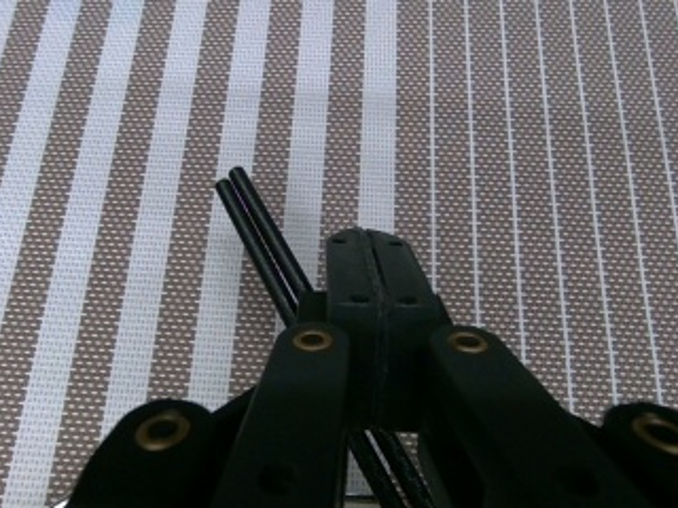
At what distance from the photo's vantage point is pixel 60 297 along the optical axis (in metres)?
0.133

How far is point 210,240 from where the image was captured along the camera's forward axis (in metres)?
0.139

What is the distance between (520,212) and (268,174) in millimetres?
80

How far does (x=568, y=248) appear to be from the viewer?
0.143 m

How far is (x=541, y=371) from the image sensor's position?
0.435 ft

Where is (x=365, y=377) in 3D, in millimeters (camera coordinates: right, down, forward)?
(5, 22, 81)

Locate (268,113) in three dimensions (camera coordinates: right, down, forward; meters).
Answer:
(-0.024, -0.047, 0.152)

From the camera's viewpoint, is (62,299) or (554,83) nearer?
(62,299)

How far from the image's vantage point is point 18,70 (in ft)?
0.501

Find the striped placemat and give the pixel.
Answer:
(537, 159)

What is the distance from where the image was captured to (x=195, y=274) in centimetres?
13.6

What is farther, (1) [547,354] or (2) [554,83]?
(2) [554,83]

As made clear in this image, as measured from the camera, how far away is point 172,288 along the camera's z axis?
135 millimetres

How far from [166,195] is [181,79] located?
0.043m

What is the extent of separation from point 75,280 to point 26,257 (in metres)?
0.017

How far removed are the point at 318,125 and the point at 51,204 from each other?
0.088m

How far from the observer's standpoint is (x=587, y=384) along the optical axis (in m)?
0.132
